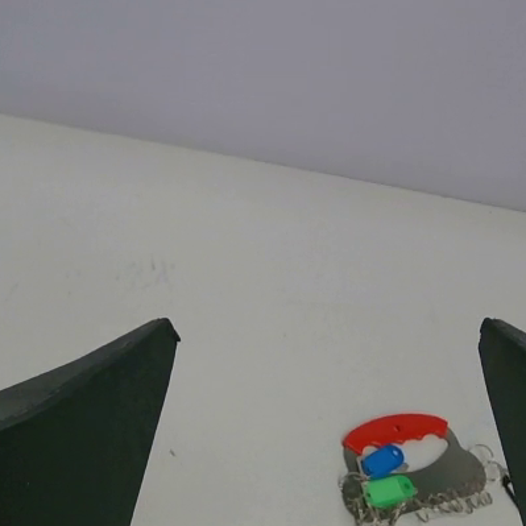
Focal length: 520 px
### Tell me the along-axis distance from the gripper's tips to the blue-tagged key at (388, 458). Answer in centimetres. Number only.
8

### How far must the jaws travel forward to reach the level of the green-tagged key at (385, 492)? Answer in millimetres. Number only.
50

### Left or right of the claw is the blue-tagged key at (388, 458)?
right

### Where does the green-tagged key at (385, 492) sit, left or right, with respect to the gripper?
right

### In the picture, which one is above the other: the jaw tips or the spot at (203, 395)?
The jaw tips

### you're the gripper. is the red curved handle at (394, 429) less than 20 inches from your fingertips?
Yes

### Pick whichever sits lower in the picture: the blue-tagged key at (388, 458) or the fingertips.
The blue-tagged key at (388, 458)

